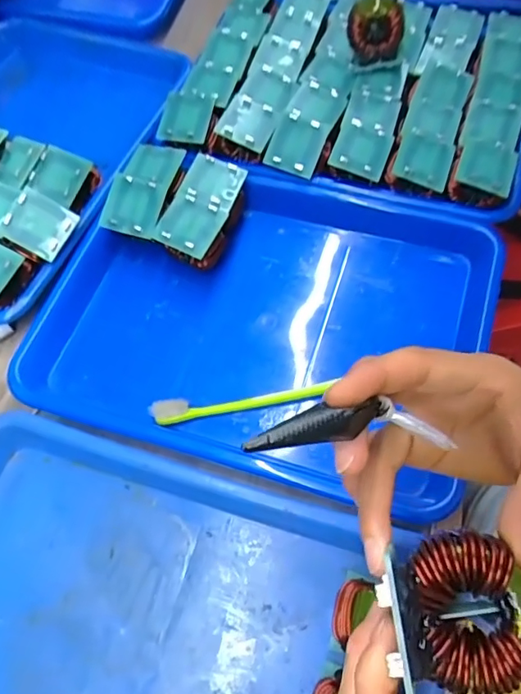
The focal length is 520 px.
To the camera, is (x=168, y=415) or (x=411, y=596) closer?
(x=411, y=596)

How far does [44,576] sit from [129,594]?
0.058 metres

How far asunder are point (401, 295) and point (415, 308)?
16 mm

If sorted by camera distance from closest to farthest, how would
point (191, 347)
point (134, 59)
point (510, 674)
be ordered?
1. point (510, 674)
2. point (191, 347)
3. point (134, 59)

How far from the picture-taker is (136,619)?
1.055ft

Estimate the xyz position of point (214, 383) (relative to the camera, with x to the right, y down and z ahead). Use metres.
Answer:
(-0.035, 0.028, 0.393)

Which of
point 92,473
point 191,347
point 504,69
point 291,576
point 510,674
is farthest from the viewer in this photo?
point 504,69

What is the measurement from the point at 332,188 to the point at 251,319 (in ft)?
0.435

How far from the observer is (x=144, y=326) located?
42.3cm

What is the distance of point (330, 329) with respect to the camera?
0.410m

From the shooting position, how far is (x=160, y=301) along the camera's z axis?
432mm

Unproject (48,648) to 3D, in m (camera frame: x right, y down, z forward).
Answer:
(-0.131, 0.186, 0.318)

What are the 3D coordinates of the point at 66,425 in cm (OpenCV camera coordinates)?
(-13.1, 5.4, 35.7)

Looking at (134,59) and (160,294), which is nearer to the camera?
(160,294)

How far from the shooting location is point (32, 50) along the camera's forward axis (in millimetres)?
620

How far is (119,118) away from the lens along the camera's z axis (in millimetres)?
618

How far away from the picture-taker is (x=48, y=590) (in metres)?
0.333

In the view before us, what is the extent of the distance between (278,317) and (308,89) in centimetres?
22.2

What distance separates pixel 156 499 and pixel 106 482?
3.8cm

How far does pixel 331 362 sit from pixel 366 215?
13.6 cm

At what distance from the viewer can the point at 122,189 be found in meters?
0.429

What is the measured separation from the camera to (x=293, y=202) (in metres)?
0.452

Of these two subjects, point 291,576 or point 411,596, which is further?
point 291,576
